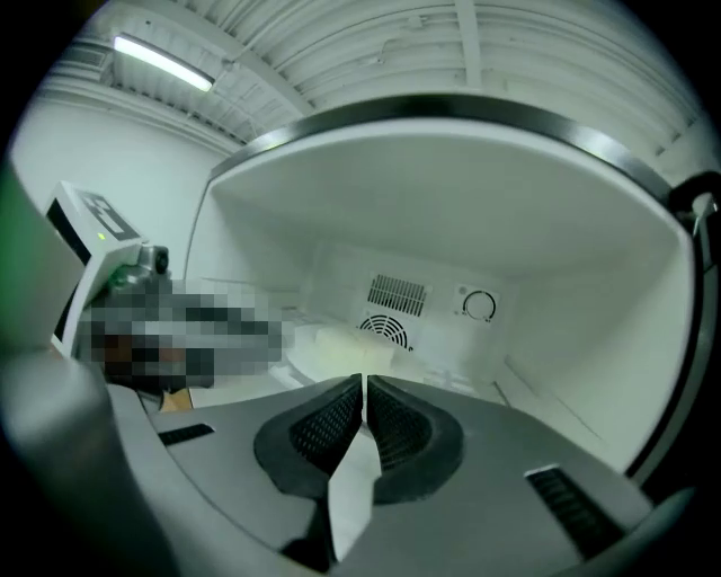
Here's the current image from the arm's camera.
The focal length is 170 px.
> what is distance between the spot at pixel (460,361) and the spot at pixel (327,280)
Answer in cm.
44.3 cm
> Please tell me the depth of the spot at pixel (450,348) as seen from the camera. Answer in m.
0.394 m
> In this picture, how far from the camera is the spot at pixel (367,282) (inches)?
18.6 in
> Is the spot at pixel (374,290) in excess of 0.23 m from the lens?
yes
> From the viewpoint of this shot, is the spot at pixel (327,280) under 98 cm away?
yes
